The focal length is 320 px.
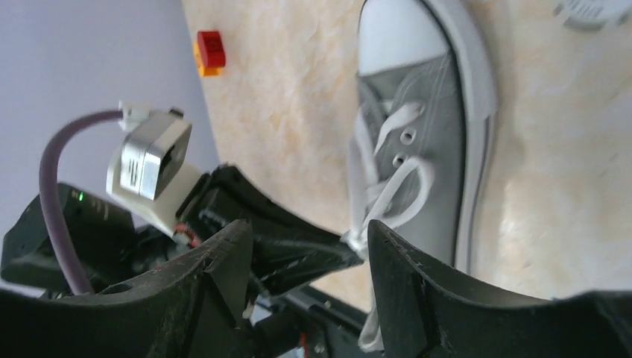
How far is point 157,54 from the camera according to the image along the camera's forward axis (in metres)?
0.71

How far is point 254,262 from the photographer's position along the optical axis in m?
0.24

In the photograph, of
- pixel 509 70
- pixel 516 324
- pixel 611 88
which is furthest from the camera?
pixel 509 70

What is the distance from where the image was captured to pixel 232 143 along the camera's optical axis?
627 millimetres

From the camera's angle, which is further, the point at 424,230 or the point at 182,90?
the point at 182,90

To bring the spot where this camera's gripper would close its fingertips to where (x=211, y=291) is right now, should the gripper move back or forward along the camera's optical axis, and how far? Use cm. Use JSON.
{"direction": "back", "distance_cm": 6.8}

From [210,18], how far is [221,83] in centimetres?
11.4

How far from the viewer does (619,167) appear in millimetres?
151

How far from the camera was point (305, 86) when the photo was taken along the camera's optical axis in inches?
14.34

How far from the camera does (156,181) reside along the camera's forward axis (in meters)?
0.19

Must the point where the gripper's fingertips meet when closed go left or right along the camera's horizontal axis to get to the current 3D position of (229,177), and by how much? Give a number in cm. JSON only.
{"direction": "left", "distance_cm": 5.8}

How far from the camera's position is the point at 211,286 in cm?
8.1

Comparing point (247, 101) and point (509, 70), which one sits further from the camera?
point (247, 101)

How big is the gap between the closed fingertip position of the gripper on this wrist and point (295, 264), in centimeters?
10.5

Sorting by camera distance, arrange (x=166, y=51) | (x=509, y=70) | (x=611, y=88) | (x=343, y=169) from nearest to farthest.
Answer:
(x=611, y=88) → (x=509, y=70) → (x=343, y=169) → (x=166, y=51)

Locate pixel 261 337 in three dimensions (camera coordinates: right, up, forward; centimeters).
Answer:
(-8.4, -23.8, 48.8)

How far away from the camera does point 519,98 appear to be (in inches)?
7.12

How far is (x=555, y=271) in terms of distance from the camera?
0.19 m

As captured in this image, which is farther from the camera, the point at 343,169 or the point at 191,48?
the point at 191,48

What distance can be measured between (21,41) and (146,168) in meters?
0.67

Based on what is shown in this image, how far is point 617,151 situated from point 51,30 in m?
0.86

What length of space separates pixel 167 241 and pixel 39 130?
572 millimetres

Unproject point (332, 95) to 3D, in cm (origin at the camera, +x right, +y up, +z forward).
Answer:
(1.7, 8.7, 32.5)

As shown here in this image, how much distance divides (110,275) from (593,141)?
1.011ft

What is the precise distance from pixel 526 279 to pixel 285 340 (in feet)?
1.29

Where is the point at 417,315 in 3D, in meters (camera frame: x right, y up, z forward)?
(0.021, -0.028, 0.068)

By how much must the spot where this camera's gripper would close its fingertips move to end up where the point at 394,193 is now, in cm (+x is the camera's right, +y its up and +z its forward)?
(5.5, 1.2, 6.1)
